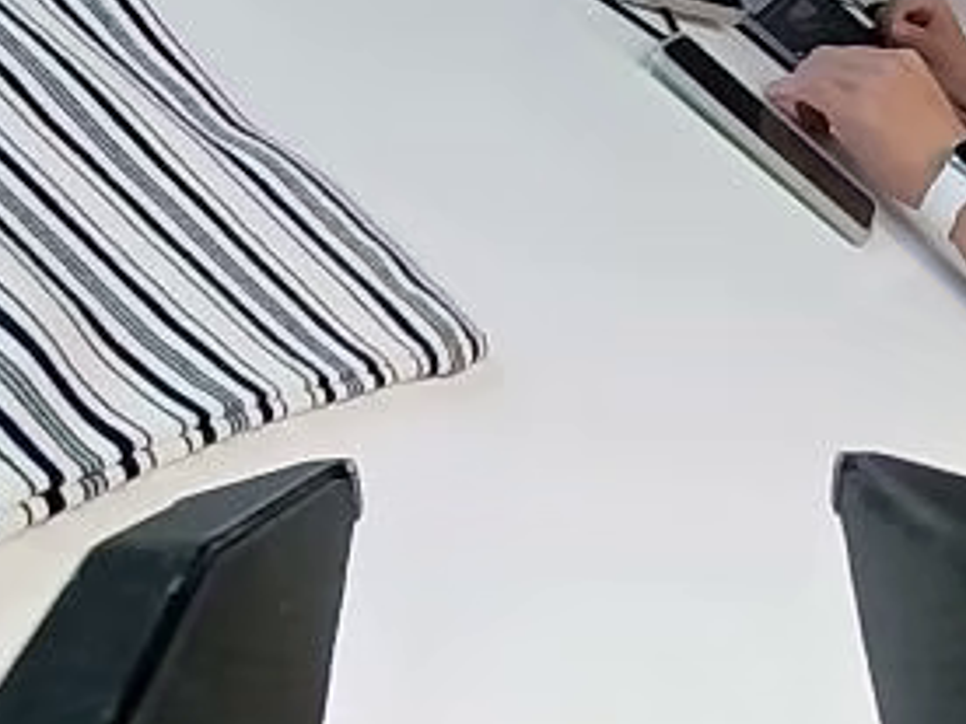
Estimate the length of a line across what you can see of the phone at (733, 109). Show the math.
Real size ≈ 13.7 cm
Edge pixels: (659, 45), (869, 225)
Size in the image = √((869 - 659)² + (225 - 45)²) = 277 px
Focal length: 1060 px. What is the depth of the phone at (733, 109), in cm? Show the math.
Distance from the camera = focal length · real size / size in the image = 1060 · 13.7 / 277 = 52.4 cm
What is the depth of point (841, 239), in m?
0.522
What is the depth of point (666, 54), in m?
0.518
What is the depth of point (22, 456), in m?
0.185
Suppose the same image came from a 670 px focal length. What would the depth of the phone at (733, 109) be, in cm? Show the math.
Distance from the camera = focal length · real size / size in the image = 670 · 13.7 / 277 = 33.1 cm
